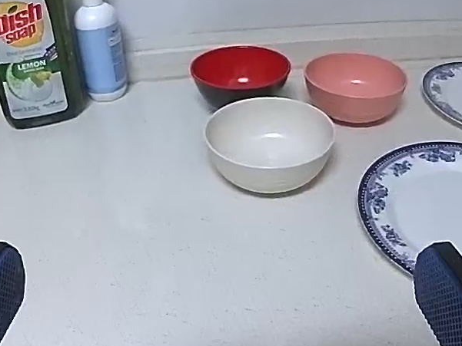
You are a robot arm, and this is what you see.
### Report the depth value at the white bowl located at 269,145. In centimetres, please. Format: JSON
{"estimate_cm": 49.1}

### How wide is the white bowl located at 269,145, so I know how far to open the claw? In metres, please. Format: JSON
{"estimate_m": 0.121}

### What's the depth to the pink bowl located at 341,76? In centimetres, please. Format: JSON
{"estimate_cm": 58.5}

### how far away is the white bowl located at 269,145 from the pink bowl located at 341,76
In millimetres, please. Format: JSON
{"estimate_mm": 161}

